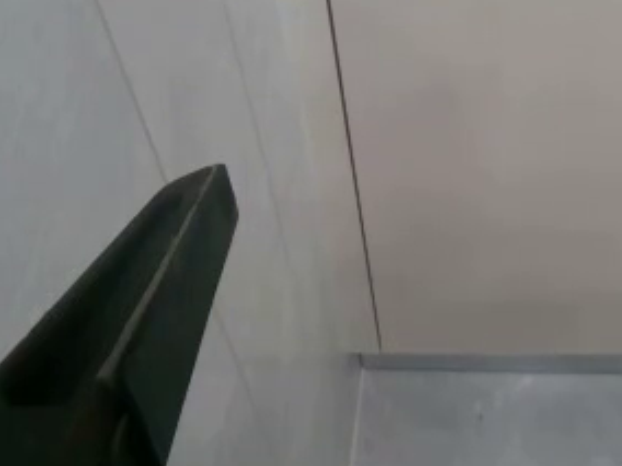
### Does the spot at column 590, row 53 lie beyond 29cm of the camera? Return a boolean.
true

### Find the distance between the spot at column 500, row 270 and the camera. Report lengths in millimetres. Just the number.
738

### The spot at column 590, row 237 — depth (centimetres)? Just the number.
68.5

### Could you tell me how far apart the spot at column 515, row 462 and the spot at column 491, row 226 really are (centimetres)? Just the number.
26.1

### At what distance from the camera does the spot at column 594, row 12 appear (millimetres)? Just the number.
517

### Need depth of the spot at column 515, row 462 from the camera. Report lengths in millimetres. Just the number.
744

